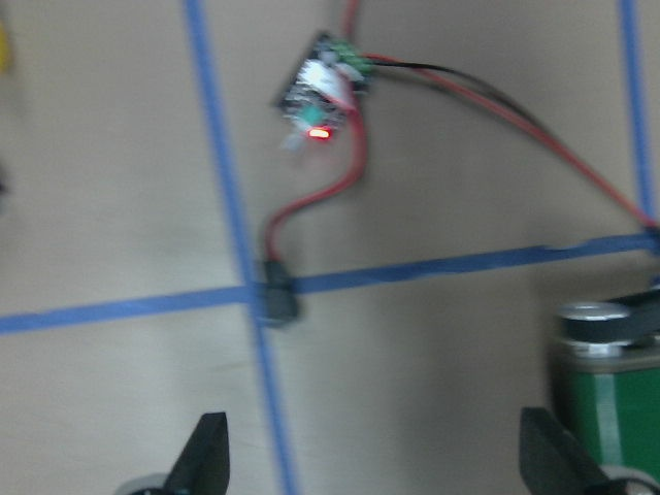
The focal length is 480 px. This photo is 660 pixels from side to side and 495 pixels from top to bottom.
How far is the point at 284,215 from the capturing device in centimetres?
27.0

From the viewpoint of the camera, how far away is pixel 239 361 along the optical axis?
27.6 cm

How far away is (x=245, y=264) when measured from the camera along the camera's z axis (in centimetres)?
27.1

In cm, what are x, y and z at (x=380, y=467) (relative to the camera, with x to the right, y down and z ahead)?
(2.8, 13.1, 28.8)

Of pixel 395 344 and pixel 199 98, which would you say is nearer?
pixel 199 98

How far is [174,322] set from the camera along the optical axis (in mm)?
271

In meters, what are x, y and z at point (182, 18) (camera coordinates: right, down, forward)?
(-0.080, -0.123, 0.254)

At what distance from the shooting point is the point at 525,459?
14.2cm

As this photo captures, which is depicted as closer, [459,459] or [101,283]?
[101,283]

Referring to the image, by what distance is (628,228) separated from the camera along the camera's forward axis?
0.942ft

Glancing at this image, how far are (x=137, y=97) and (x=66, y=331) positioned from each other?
5.32 inches

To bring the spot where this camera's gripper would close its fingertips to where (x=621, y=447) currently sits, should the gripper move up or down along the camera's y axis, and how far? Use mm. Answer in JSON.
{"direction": "down", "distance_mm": 34}

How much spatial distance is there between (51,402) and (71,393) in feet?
0.042

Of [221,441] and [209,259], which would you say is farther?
[209,259]

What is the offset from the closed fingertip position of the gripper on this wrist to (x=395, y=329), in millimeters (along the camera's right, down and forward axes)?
(24, -11, 120)

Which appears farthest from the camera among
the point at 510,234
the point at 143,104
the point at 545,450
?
the point at 510,234

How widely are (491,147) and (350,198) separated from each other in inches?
3.42

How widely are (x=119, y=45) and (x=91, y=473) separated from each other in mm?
241

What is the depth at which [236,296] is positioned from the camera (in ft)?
0.893

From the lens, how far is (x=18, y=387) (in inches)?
10.52

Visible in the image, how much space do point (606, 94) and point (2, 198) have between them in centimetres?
34.4

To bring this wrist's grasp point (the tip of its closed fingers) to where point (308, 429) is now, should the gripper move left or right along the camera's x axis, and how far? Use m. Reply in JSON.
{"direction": "left", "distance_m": 0.027}

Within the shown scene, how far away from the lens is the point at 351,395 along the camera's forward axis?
283 mm

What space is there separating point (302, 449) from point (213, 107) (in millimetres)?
203

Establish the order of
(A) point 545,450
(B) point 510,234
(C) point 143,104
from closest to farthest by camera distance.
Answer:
(A) point 545,450
(C) point 143,104
(B) point 510,234

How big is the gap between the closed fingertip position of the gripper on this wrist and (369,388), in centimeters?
12.5

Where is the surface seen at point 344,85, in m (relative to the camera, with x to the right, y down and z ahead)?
(0.007, -0.091, 0.265)
